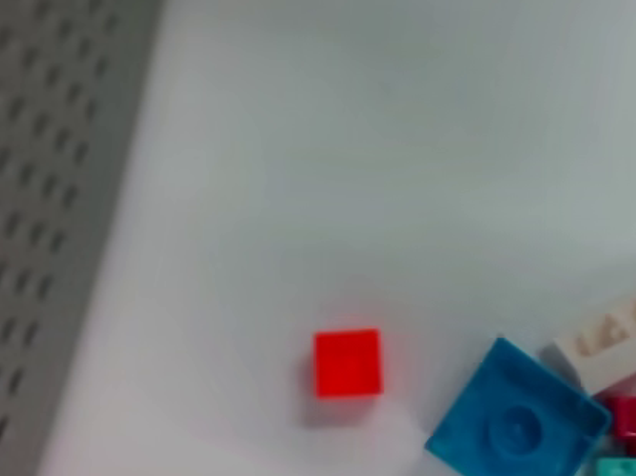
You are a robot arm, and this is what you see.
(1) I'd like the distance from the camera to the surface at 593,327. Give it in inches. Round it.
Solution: 9 inches
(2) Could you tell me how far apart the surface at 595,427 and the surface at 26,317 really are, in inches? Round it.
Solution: 5 inches
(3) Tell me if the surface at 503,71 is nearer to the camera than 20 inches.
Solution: Yes
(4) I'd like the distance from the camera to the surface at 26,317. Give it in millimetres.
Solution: 201 millimetres
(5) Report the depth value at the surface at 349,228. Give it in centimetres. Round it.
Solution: 24 centimetres
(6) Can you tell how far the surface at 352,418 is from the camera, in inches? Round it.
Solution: 9 inches
